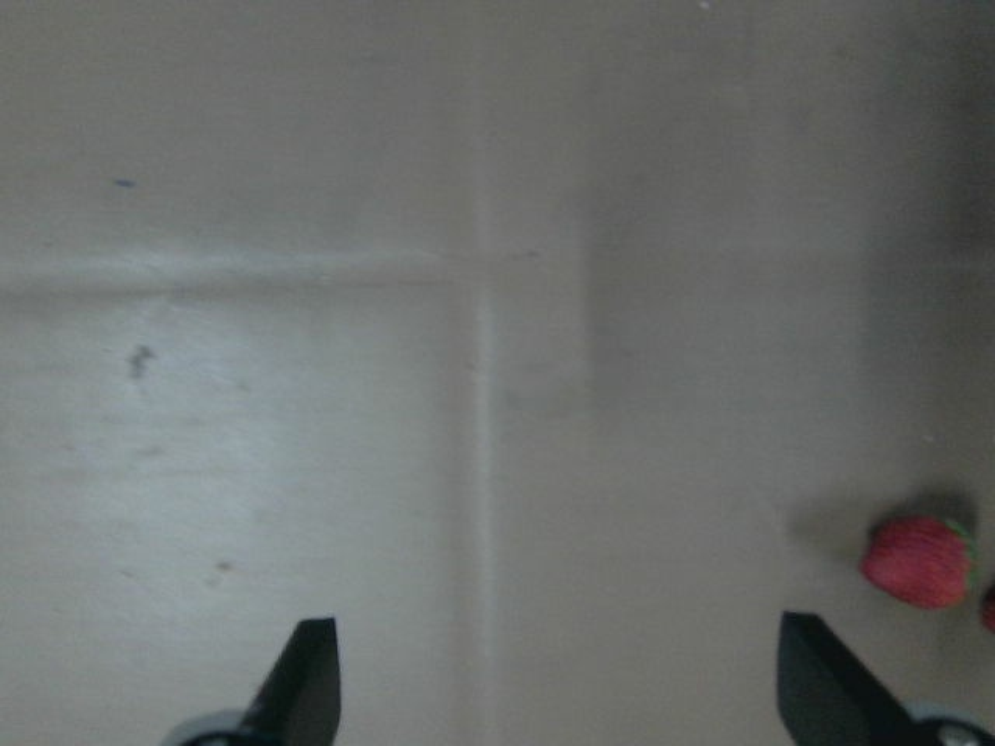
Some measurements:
For alignment with the strawberry at pixel (921,555), would you move the gripper left or right? Reply in plain English. Answer: It's right for the strawberry at pixel (921,555).
How far ahead, along the approach direction, is the strawberry at pixel (921,555) from the gripper fingers? Use cm. A rough figure will do. Reply in plain English. Answer: Roughly 9 cm.
